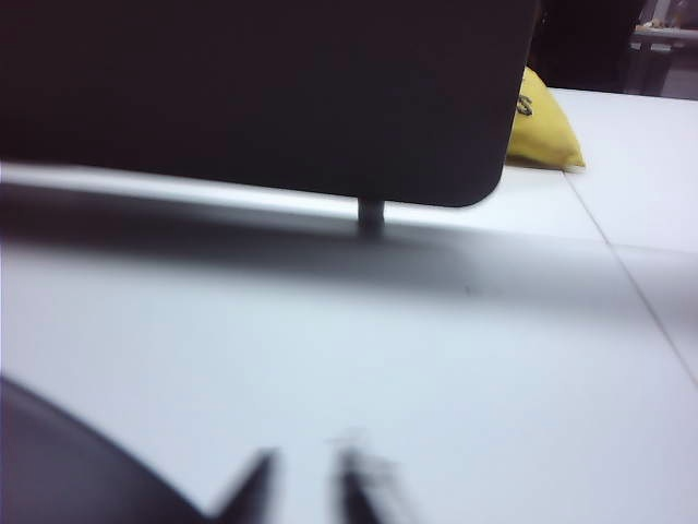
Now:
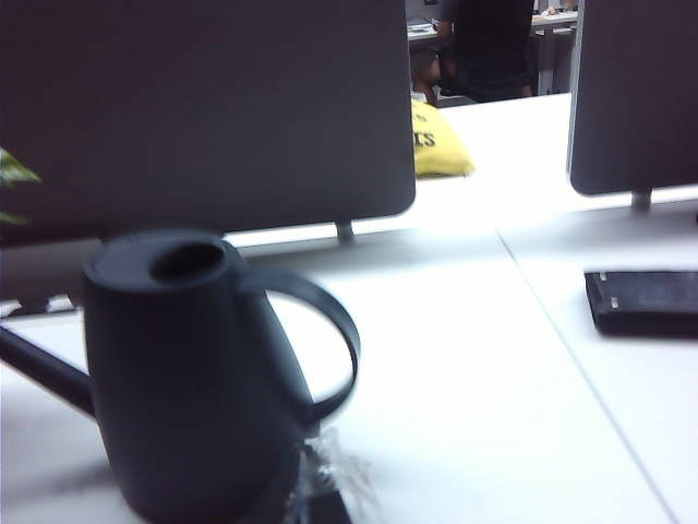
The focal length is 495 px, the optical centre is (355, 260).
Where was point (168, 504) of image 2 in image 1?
out of view
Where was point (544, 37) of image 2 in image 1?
[639, 53]
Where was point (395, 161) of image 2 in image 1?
[481, 110]
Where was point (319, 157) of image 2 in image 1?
[351, 77]
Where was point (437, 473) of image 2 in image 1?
out of view
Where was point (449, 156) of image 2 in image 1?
[549, 137]
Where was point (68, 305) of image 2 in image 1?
out of view
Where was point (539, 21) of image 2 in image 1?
[641, 31]
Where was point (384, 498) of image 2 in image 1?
out of view
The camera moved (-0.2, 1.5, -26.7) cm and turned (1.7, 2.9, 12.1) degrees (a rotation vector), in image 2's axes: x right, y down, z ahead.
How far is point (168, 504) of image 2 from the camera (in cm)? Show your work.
Match in image 1: out of view, so can't triangulate
Depth ≈ 31.5 cm
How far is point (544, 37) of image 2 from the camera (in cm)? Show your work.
Match in image 1: (639, 53)
Lens distortion: small
Corrected for the turn = (639, 53) rotated by (-1.7, -2.9, -12.1) degrees = (558, 25)
Parallax in x = 558 - 544 = 14 px
Pixels from centre = 558 - 355 = 203 px
Depth = (focal length × move right - pixels from centre × move ahead) / parallax = (495 × (-0.2) - 203 × (-26.7)) / 14 = (-99 - (-5420.1)) / 14 = 5321.1 / 14 = 380.1 cm
